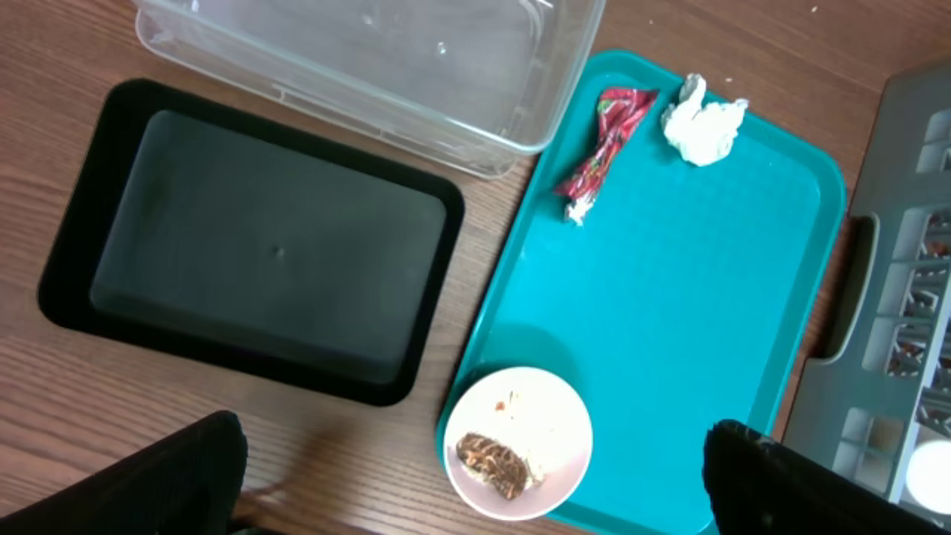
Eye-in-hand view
<question>What's the range from the camera to the white tissue at <699, 125>, in inches?</question>
<answer>16.8 inches</answer>
<question>Can I get the width of the bowl at <520, 407>, in inches?</question>
<answer>5.0 inches</answer>
<question>What's the distance between the red wrapper at <626, 104> and the white tissue at <699, 125>, in inches?</question>
<answer>2.7 inches</answer>
